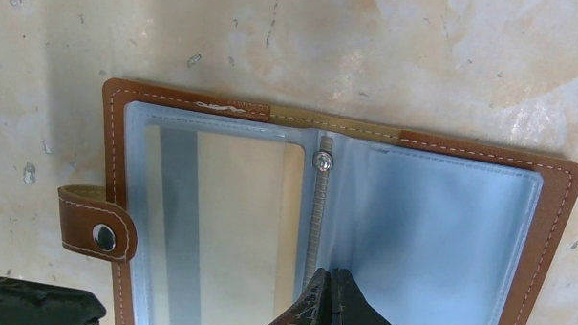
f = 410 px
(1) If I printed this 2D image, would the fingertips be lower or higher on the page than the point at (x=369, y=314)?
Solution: higher
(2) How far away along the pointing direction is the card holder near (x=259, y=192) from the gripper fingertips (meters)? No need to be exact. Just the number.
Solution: 0.02
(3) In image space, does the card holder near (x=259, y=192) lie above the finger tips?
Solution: yes
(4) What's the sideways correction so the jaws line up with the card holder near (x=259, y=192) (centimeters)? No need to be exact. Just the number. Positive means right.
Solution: -3
